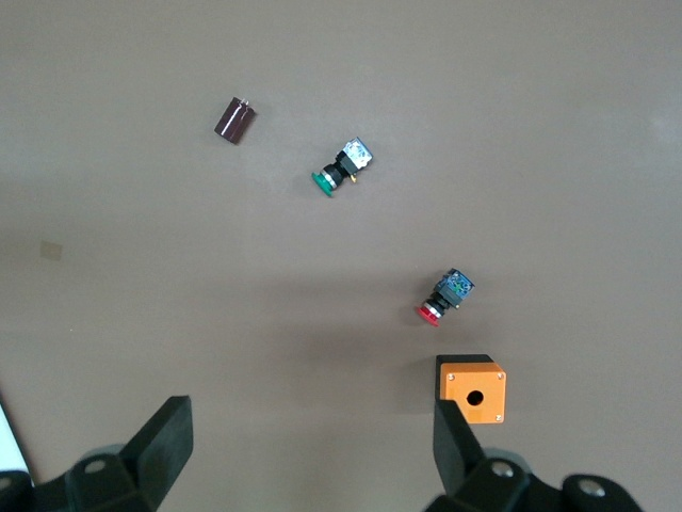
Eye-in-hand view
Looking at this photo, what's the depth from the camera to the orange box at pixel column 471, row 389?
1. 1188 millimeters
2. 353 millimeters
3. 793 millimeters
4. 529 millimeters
4.
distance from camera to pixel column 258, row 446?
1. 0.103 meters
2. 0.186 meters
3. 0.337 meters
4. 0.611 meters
4.
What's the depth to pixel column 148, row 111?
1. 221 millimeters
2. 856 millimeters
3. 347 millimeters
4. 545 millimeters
4.
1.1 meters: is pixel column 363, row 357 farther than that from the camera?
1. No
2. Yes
1.
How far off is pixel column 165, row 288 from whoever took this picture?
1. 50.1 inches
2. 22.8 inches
2.
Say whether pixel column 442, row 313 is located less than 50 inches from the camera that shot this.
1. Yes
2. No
1.
